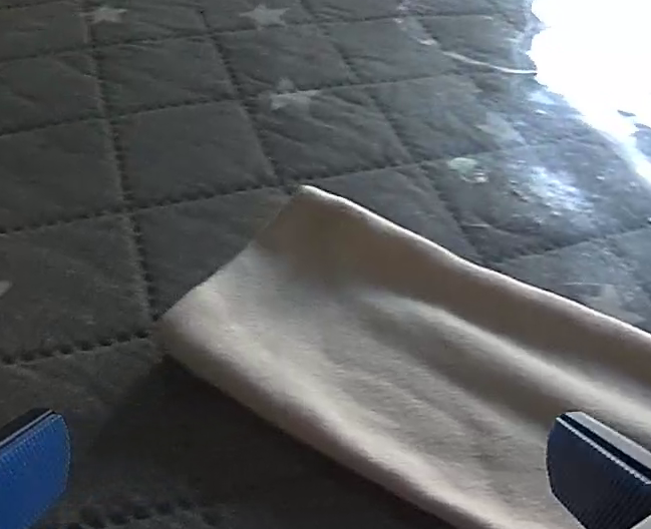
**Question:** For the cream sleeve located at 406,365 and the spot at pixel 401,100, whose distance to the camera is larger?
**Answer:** The spot at pixel 401,100

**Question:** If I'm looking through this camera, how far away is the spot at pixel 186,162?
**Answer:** 0.262 meters

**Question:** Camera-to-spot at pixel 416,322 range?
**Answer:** 0.213 meters

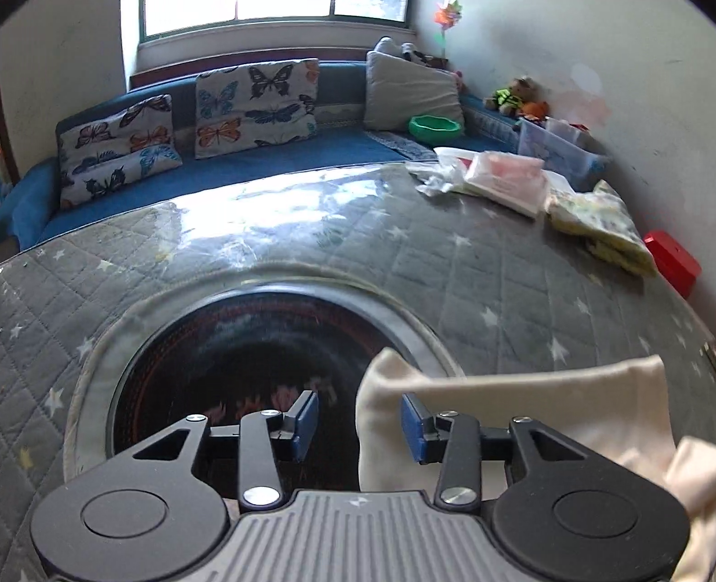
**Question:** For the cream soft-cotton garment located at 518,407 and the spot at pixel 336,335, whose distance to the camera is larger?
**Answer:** The spot at pixel 336,335

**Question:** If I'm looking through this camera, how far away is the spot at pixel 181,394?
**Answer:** 0.215 meters

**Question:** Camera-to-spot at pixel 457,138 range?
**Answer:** 1.622 meters

